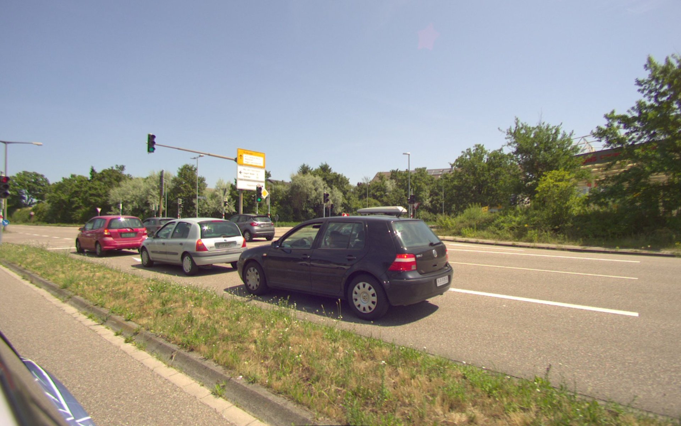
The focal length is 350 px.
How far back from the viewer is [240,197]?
58.9 m

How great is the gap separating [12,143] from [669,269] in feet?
162

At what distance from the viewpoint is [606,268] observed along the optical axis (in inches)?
359

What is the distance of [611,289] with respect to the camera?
674 cm

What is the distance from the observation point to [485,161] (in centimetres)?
3946

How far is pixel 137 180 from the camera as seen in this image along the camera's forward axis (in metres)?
60.2

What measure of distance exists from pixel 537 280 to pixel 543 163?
18050 millimetres

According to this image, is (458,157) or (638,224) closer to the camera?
(638,224)

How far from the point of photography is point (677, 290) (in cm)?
655

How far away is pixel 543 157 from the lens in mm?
22735

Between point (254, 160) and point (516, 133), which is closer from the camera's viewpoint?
point (516, 133)

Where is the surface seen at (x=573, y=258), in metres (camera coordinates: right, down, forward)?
(7.84, 1.48, 11.64)

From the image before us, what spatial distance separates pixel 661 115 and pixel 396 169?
61.4 metres

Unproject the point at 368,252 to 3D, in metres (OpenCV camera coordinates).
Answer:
(0.46, 0.55, 4.88)

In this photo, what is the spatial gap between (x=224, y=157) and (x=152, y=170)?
3817cm

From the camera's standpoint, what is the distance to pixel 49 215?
6855cm

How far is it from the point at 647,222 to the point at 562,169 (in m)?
4.76

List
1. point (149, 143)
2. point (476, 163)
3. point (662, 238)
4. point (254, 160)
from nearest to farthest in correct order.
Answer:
point (662, 238)
point (149, 143)
point (254, 160)
point (476, 163)

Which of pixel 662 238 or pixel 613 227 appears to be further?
pixel 613 227

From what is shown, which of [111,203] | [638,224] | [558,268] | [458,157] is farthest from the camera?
[111,203]

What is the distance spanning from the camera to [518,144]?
24036 millimetres

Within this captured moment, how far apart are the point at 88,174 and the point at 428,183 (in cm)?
6800

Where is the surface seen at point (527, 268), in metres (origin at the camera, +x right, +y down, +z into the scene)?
(5.06, 1.46, 9.32)
